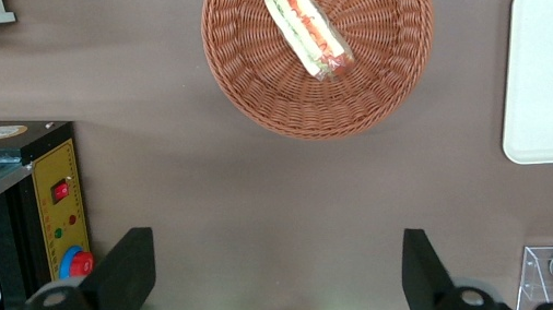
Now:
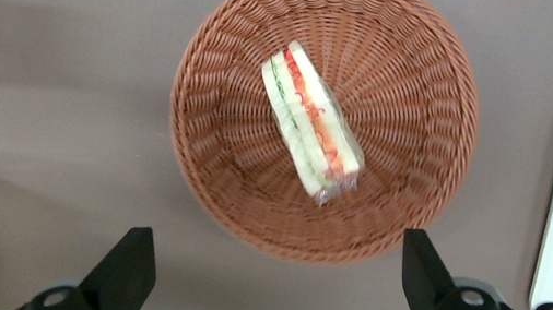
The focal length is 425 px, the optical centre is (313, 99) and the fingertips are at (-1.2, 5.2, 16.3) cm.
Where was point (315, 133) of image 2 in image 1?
[309, 34]
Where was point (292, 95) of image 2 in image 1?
[289, 12]
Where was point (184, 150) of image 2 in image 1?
[218, 70]
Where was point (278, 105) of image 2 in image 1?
[280, 21]
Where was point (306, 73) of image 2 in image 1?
out of view
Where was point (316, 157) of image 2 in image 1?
[312, 50]
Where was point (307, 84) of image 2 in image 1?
[299, 2]
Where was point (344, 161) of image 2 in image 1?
[333, 48]
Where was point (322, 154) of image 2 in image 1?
[316, 47]
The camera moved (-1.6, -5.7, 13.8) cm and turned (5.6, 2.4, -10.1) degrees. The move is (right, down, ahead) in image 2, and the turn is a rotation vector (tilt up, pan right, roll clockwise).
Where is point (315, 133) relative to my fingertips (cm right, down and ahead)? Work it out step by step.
Match in image 1: (309, 34)
Lens distortion: small
With the camera's turn undone = (309, 34) rotated by (-5.6, -2.4, 10.1) degrees = (299, 75)
Shift in y = 75 − 133 = -58 px
Pixels from centre = 75 − 99 = -24 px
Depth = (focal length × move down − pixels from centre × move ahead) / shift = (425 × (-5.7) − (-24) × 13.8) / (-58) = (-2422.5 − (-331.2)) / (-58) = -2091.3 / (-58) = 36.1 cm
Right of the camera = (x − centre x) × depth / focal length = (315 − 313) × 36.1 / 425 = 0.2 cm
Down from the camera = (y − centre y) × depth / focal length = (133 − 99) × 36.1 / 425 = 2.9 cm
Offset = (right, down, depth) − fingertips = (0.2, 2.9, 36.1) − (-1.2, 5.2, 16.3) = (1.4, -2.3, 19.8) cm
Between the fingers? no
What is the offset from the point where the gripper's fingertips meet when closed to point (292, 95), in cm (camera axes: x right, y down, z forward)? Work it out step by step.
Match in image 1: (289, 12)
Lens distortion: small
With the camera's turn undone = (289, 12) rotated by (-5.6, -2.4, 10.1) degrees = (284, 50)
Shift in y = 50 − 95 = -45 px
Pixels from centre = 50 − 99 = -49 px
Depth = (focal length × move down − pixels from centre × move ahead) / shift = (425 × (-5.7) − (-49) × 13.8) / (-45) = (-2422.5 − (-676.2)) / (-45) = -1746.3 / (-45) = 38.8 cm
Right of the camera = (x − centre x) × depth / focal length = (292 − 313) × 38.8 / 425 = -1.9 cm
Down from the camera = (y − centre y) × depth / focal length = (95 − 99) × 38.8 / 425 = -0.4 cm
Offset = (right, down, depth) − fingertips = (-1.9, -0.4, 38.8) − (-1.2, 5.2, 16.3) = (-0.7, -5.6, 22.5) cm
Between the fingers? no
